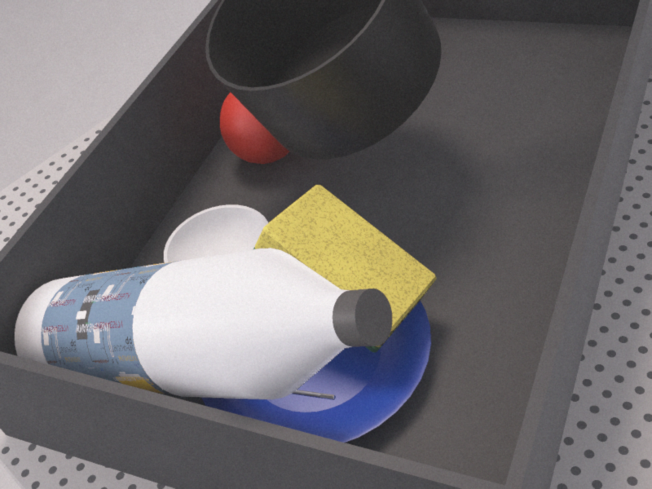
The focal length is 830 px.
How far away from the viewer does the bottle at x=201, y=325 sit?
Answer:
0.461m or so.
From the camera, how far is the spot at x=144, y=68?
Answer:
Looks like 2.271m.
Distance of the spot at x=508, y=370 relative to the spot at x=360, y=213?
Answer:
My estimate is 0.209m.
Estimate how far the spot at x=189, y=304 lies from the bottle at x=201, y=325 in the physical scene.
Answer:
I get 0.018m.
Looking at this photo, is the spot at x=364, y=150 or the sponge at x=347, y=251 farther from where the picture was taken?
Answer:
The spot at x=364, y=150, I'd say.
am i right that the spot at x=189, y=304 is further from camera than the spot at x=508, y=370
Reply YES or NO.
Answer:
NO.
